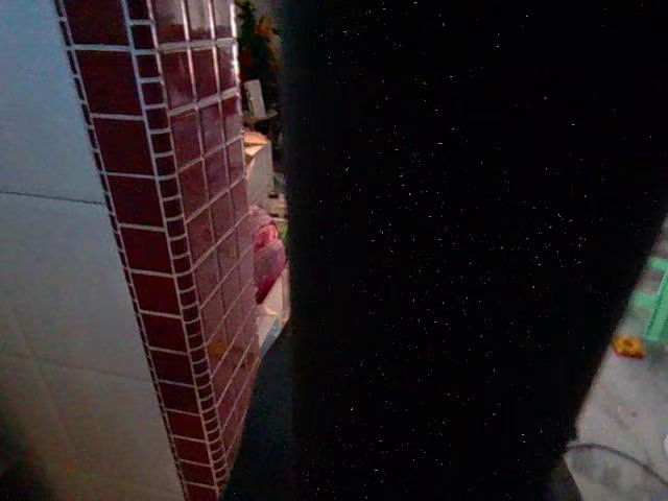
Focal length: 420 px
In the depth comparison of the point at (152, 358) and the point at (212, 101), the closer one is the point at (212, 101).
When the point at (330, 214) and the point at (29, 354) are compared by distance to the camera, the closer is the point at (330, 214).
Comparing the point at (26, 69) with the point at (419, 284), the nearer to the camera is the point at (419, 284).
